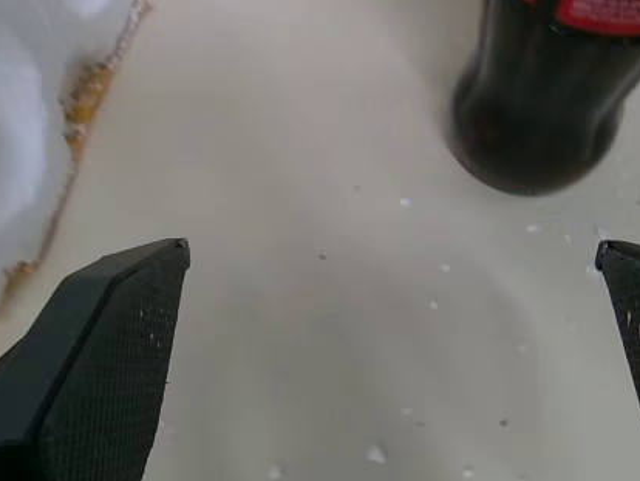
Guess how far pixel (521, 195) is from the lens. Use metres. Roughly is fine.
About 0.21 m.
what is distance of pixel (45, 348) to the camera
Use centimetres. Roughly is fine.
About 7 cm.
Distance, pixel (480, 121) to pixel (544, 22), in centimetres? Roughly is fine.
About 5 cm.
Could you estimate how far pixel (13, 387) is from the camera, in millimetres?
About 63 mm.
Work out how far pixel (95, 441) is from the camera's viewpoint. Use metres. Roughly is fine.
About 0.07 m.
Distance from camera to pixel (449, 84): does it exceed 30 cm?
No.
